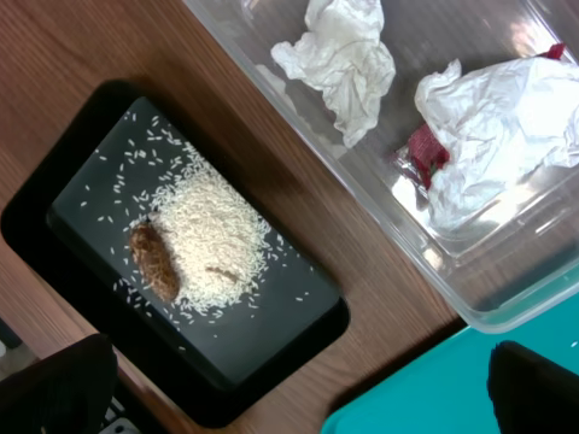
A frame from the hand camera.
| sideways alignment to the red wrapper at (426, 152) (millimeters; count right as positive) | +86 |
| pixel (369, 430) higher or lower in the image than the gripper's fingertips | lower |
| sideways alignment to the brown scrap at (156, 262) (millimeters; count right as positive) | -131 |
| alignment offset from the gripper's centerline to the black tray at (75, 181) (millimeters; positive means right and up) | [-209, -54] |
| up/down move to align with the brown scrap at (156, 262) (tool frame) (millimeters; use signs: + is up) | -114 |
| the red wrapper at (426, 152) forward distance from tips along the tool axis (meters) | 0.197 |
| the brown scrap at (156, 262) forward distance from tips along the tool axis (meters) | 0.221 |
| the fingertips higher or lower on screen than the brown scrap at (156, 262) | lower |
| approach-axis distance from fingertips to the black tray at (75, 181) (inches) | 10.3 |
